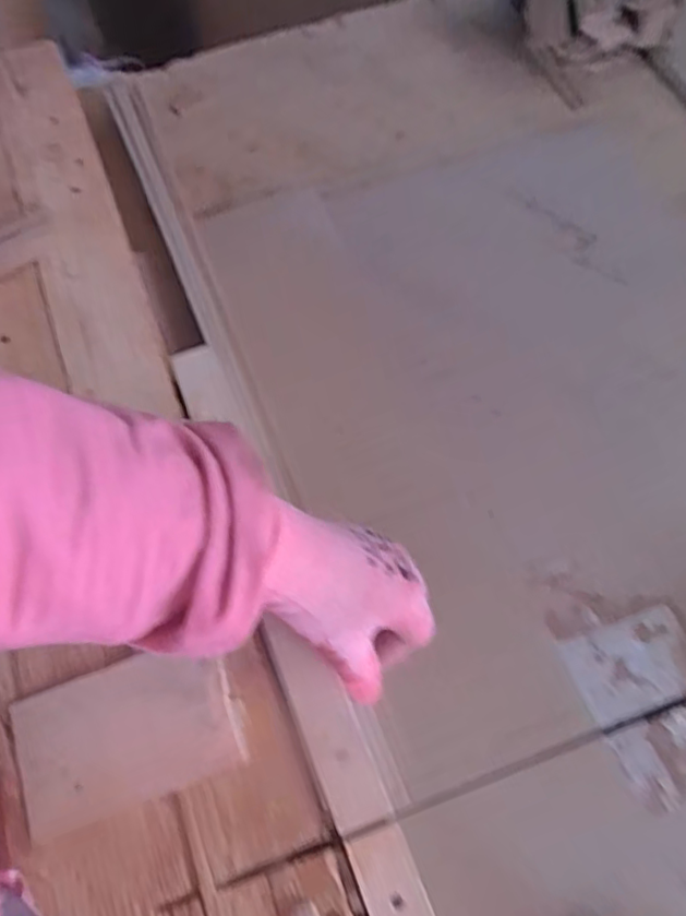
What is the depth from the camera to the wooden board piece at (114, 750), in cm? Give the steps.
Edge pixels: (18, 778), (232, 695)
Real size parallel to the image plane ~ 13.3 cm
Size in the image = sqrt((232 - 18)**2 + (778 - 695)**2) = 230 px
Focal length ~ 670 px
Depth = focal length * real size / size in the image = 670 * 13.3 / 230 = 38.7 cm
